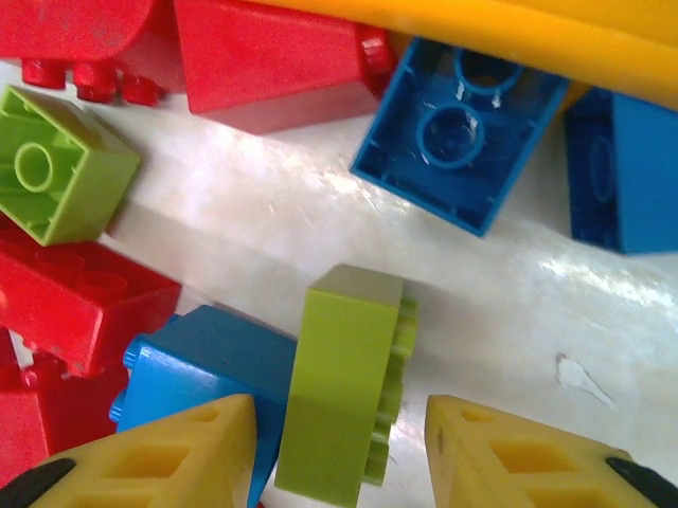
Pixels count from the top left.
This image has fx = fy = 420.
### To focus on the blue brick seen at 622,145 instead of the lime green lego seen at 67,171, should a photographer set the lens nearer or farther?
nearer

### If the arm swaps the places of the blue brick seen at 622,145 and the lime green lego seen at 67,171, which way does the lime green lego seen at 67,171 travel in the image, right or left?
right

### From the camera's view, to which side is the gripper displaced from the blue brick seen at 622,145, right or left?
left

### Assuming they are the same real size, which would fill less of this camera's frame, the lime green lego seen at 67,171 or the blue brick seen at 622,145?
the lime green lego

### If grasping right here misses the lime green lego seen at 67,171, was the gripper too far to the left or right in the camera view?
right

